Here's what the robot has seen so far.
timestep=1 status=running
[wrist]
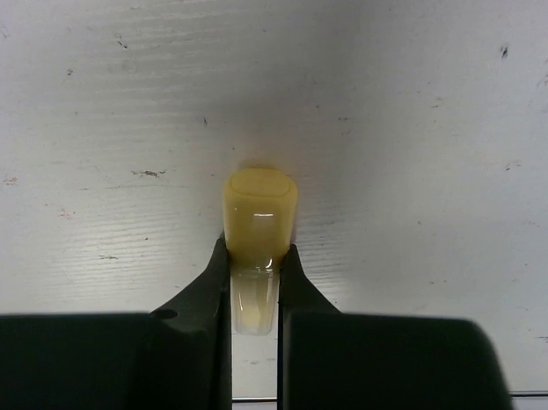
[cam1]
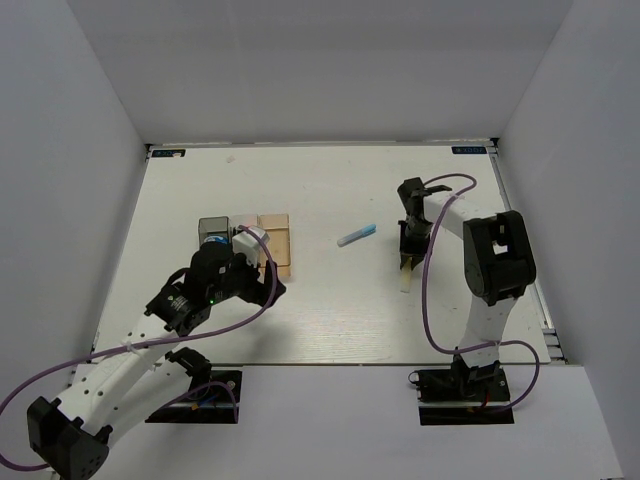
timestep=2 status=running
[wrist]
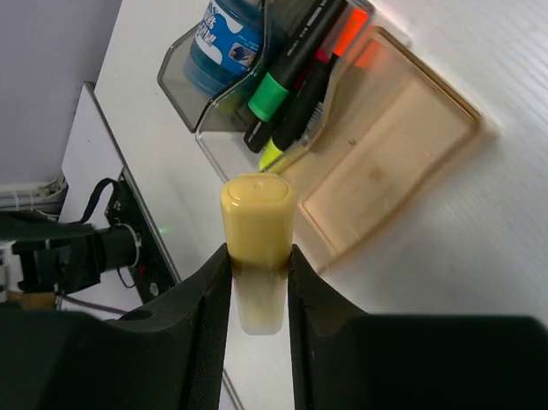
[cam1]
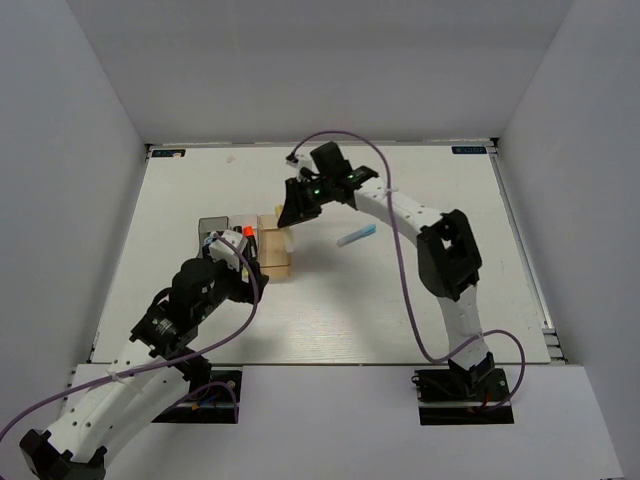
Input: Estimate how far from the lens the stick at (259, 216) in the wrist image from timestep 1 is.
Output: About 11.3 cm.
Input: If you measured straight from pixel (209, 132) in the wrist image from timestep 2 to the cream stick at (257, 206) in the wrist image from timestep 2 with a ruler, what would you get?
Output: About 21.3 cm.
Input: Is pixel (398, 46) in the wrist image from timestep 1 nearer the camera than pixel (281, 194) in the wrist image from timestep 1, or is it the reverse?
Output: Pixel (398, 46) in the wrist image from timestep 1.
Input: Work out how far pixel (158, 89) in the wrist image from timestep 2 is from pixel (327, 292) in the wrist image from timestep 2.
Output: About 43.0 cm.
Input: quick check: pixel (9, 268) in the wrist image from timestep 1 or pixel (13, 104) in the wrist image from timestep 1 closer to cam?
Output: Pixel (13, 104) in the wrist image from timestep 1.
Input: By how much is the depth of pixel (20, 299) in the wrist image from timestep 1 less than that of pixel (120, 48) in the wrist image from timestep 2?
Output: 31.9 cm.
